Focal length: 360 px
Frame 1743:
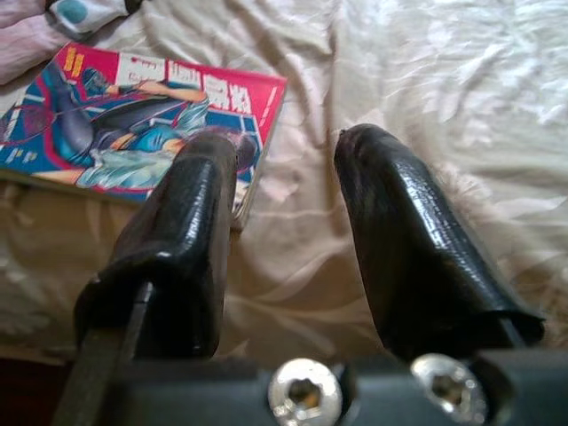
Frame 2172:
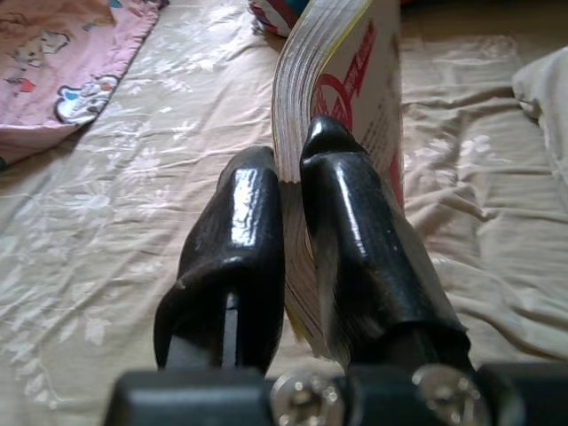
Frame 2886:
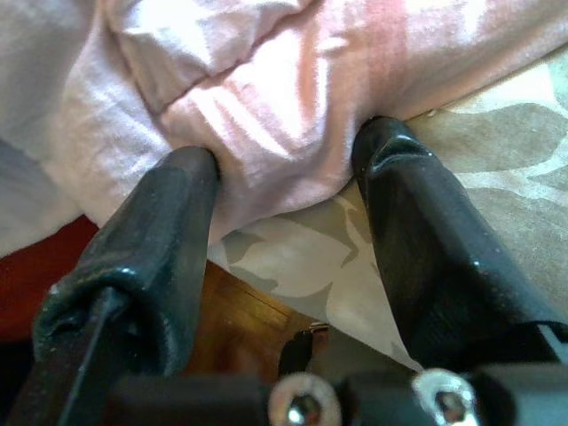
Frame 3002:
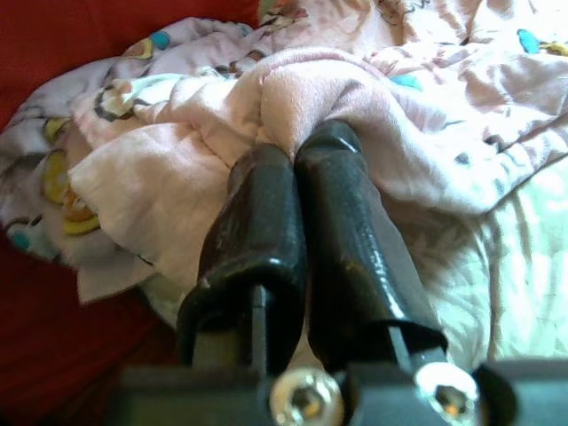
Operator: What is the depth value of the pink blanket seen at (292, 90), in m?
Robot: I'd say 0.086 meters.
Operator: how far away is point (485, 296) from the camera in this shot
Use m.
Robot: It's about 0.374 meters away.
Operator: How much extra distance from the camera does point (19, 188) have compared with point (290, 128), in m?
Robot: About 0.398 meters.
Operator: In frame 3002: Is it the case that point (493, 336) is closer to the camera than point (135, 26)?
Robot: Yes.
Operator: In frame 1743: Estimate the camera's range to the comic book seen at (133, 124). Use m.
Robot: I'd estimate 0.284 meters.
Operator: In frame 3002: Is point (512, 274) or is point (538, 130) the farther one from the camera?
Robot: Point (538, 130), I'd say.
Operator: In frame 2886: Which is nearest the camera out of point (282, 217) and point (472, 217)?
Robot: I'd say point (472, 217).
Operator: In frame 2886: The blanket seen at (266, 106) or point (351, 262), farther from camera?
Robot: Point (351, 262) lies farther out.
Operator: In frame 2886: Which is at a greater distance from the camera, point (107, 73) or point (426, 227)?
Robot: Point (107, 73), by depth.
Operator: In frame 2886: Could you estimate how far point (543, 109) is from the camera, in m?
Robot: 0.081 meters or so.
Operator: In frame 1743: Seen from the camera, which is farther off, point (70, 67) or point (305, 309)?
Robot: Point (70, 67) lies farther out.
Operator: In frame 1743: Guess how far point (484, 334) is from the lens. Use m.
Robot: About 0.067 meters from the camera.
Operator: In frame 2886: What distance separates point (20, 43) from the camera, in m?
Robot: Around 0.079 meters.
